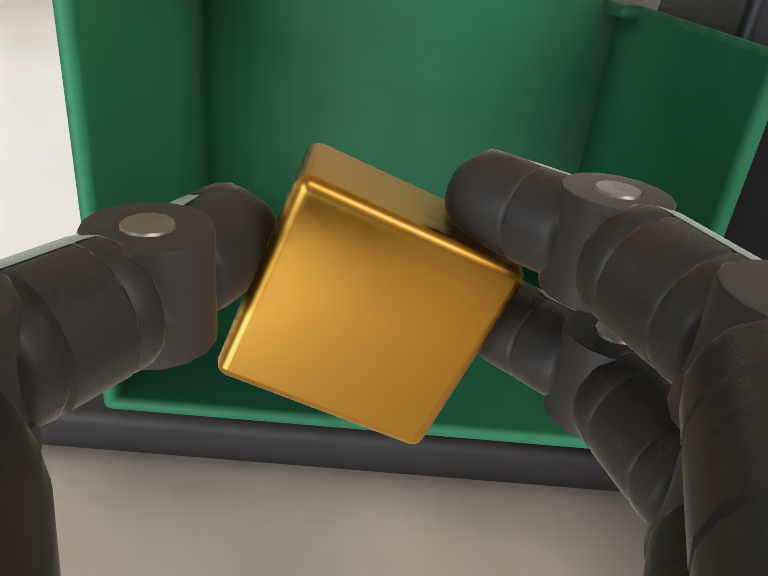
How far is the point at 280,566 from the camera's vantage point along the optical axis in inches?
10.20

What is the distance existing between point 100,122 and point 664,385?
155 mm

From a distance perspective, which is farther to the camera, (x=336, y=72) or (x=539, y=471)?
(x=539, y=471)

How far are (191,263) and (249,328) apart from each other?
1.13 inches

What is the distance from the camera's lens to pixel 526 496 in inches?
11.99

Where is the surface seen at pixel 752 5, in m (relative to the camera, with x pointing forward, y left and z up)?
(0.185, -0.103, 0.079)

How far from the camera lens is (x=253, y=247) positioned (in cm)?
13.8

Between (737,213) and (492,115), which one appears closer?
(737,213)

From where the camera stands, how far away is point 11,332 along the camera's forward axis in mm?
92

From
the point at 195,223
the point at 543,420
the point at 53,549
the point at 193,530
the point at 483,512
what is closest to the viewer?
the point at 53,549

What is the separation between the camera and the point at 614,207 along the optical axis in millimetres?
116

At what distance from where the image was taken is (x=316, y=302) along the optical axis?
0.460 ft

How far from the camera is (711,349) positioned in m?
0.086

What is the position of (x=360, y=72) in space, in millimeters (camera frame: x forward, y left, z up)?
(285, 10, 93)

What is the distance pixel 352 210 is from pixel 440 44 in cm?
17.5

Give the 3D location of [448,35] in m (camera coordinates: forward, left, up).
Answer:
(0.278, -0.027, 0.106)

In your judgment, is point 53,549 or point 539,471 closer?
point 53,549

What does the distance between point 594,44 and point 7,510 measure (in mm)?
277

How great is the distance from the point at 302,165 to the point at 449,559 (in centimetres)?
19.5

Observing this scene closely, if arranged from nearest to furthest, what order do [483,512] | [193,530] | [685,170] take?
[685,170], [193,530], [483,512]

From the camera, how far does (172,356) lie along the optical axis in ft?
0.407

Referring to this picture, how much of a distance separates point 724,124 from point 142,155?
0.176 m

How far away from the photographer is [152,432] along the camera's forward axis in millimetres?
299
